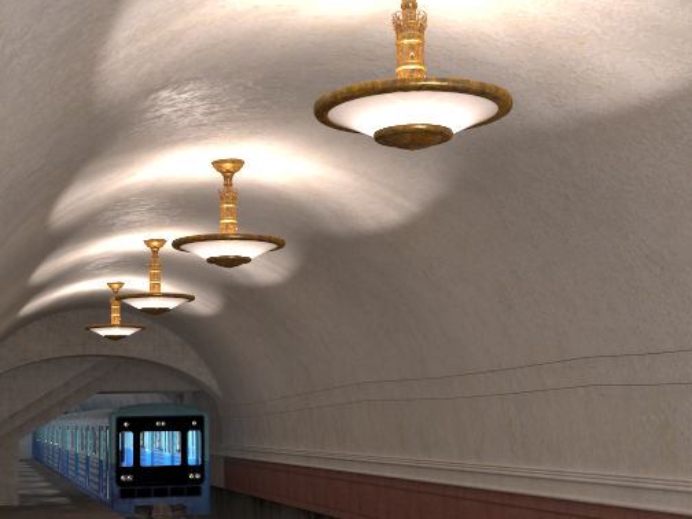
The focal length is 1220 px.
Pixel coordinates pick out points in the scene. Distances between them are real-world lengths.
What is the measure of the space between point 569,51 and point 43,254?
7685mm

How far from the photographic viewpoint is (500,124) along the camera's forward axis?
27.7 feet

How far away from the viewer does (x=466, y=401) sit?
12.7 meters

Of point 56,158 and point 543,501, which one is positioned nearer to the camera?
point 56,158

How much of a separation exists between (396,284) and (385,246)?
80 cm

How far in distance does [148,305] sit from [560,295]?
6644mm

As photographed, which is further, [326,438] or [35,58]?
[326,438]

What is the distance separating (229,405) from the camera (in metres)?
24.1

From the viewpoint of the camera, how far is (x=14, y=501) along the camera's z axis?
25948mm

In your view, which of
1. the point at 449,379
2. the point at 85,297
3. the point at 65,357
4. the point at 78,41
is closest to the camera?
the point at 78,41

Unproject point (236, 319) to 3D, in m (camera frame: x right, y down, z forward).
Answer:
(-1.78, 0.97, 19.76)

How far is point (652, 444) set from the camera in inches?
368

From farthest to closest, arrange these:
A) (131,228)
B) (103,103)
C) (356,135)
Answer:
(131,228) > (356,135) > (103,103)

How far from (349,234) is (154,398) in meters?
22.9

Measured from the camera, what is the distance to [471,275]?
1121 cm

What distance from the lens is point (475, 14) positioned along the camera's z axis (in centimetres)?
691

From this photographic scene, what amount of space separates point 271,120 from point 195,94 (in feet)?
4.37

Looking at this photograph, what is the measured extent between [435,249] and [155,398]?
23989 mm

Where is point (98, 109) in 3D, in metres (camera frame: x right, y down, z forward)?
(-1.47, -0.89, 7.18)

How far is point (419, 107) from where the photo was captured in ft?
19.3

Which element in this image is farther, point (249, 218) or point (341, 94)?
point (249, 218)

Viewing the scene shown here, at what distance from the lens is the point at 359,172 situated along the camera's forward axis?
1061cm

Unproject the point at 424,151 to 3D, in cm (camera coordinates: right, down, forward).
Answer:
(61, -84, 953)
